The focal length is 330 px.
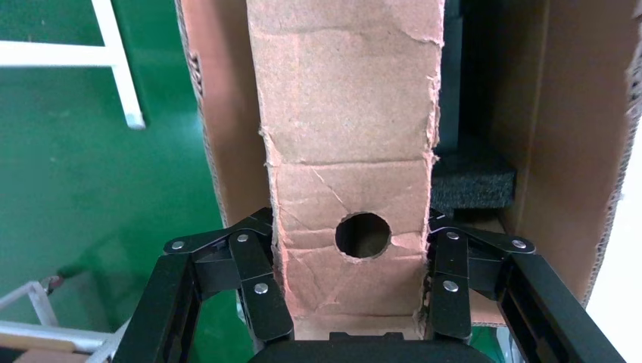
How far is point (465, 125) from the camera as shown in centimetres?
49.7

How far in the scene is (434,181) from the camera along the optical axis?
381 mm

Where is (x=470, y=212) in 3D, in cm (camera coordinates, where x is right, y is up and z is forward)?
(19.5, -3.6, 43.2)

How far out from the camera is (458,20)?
38.3 cm

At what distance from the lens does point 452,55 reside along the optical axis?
1.323 ft

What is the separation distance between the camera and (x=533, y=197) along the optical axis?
339 millimetres

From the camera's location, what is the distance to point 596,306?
48.7cm

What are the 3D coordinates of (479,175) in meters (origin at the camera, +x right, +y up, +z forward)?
(0.179, 0.012, 0.373)

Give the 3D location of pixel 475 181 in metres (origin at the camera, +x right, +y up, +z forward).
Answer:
(0.174, 0.005, 0.370)

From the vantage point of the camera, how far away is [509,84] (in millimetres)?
370

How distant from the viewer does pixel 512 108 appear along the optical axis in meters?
0.368

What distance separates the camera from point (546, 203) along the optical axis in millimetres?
317
